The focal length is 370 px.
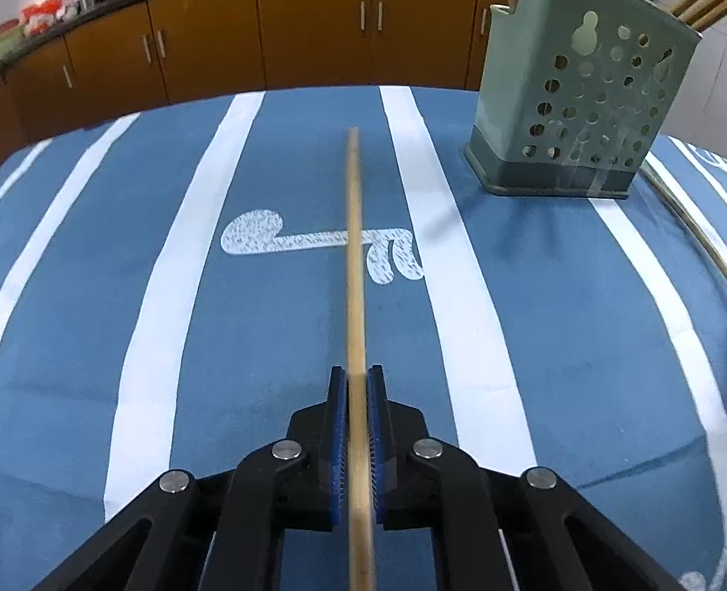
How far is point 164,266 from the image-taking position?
165 millimetres

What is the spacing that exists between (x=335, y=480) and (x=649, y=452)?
13.7 cm

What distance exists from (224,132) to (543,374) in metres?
0.263

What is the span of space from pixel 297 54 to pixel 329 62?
0.397 ft

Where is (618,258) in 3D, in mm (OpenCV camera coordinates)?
(152, -21, 179)

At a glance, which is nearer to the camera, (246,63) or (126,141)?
(126,141)

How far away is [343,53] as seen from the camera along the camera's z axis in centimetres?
108.1

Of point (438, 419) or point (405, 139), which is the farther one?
point (405, 139)

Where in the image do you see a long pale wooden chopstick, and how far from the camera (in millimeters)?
(355,267), 155 millimeters

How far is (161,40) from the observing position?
0.891m

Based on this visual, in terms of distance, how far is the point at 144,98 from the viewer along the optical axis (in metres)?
1.050

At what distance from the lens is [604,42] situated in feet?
0.400

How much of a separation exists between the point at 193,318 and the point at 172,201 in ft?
0.306

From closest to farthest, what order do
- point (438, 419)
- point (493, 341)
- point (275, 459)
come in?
point (275, 459) → point (438, 419) → point (493, 341)

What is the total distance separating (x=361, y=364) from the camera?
12.5 cm

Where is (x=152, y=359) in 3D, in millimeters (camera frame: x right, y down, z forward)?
(-88, 27, 134)

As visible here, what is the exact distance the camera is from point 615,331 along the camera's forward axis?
148mm

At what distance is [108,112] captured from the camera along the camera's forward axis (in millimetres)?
1043
